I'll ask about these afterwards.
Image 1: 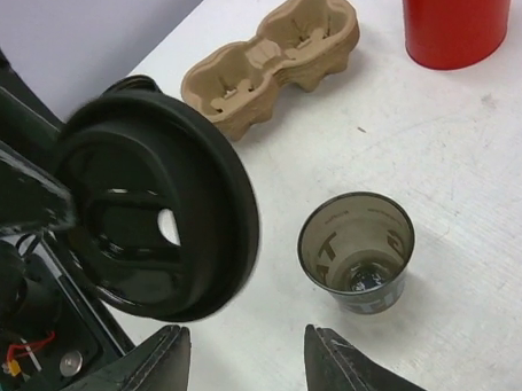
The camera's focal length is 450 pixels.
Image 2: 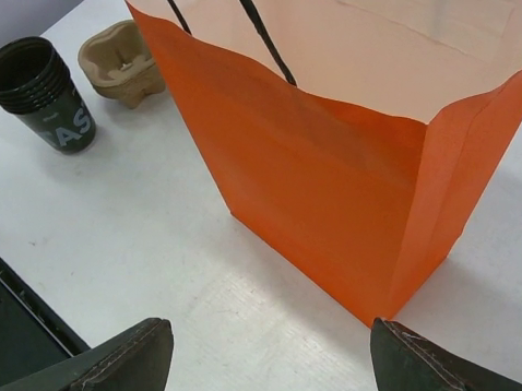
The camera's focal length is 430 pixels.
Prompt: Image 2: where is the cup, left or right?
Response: left

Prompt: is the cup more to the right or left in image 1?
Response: right

